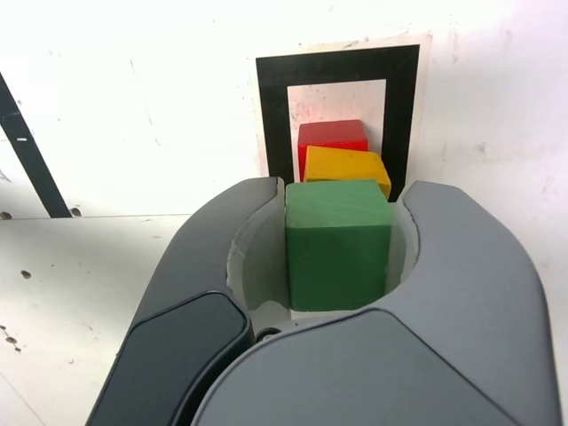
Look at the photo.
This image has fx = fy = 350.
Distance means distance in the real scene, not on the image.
From the point at (247, 73) to the point at (166, 186) it is 106 mm.
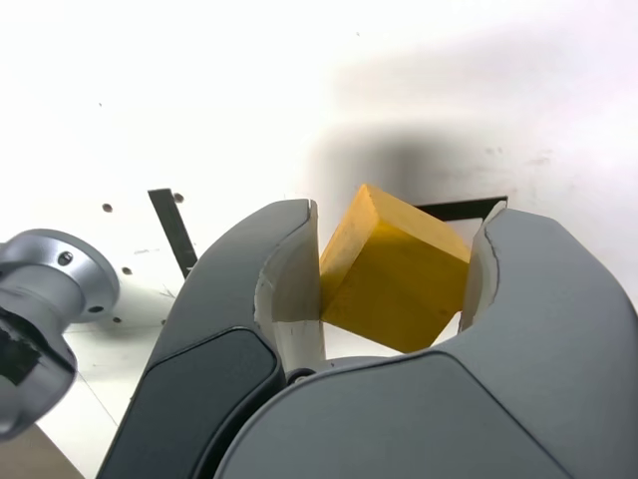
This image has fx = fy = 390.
From the point at (585, 141) to the point at (334, 216) it is 194 mm.
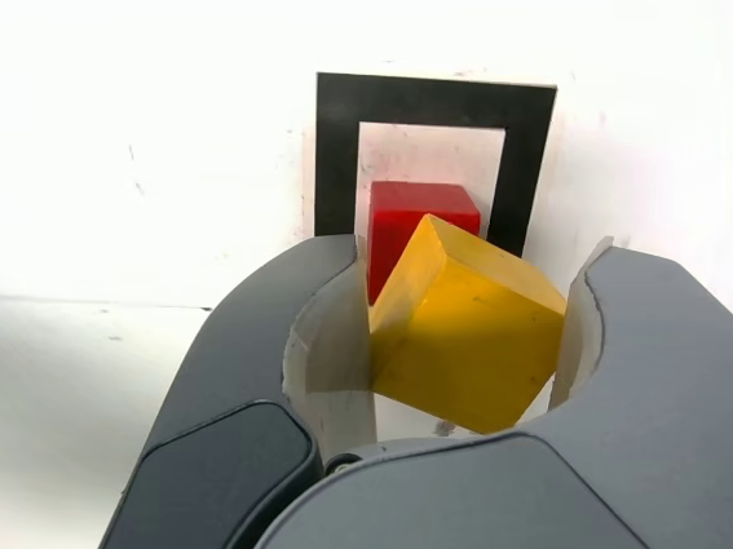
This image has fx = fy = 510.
From the point at (188, 457) to the point at (74, 534) it is 335 mm.
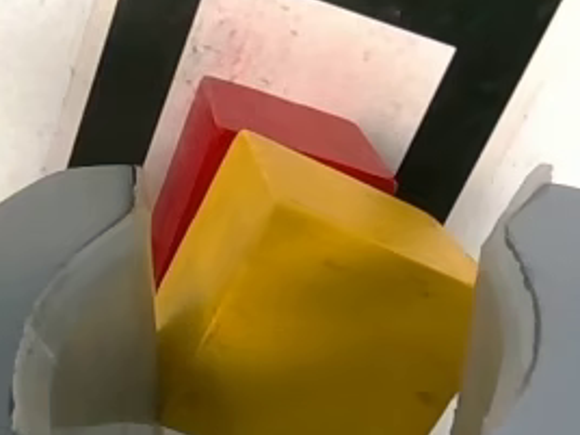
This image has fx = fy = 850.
From the point at (546, 111) to the point at (511, 66) it is 15 mm.
